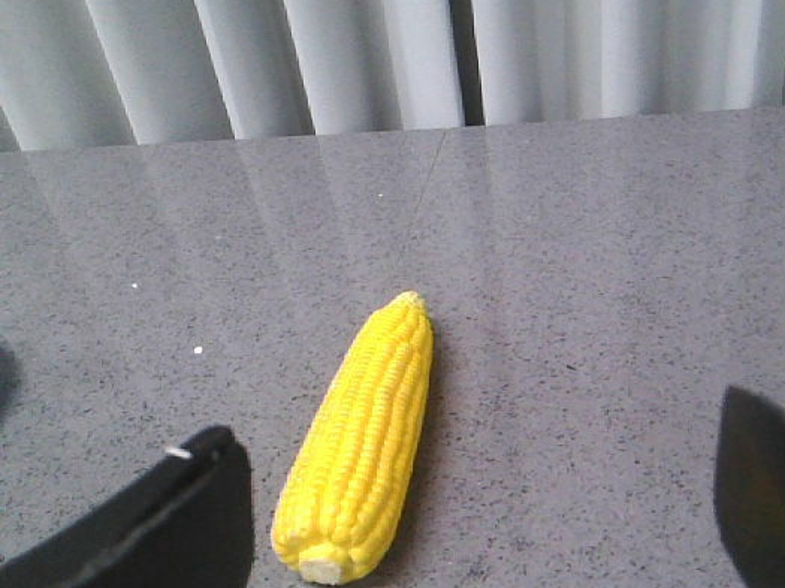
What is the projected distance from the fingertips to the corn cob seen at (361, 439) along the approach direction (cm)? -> 17.7 cm.
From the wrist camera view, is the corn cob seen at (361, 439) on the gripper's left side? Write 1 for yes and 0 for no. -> 1
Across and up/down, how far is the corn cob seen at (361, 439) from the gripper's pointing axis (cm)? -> Left: 5.3 cm, down: 11.0 cm.
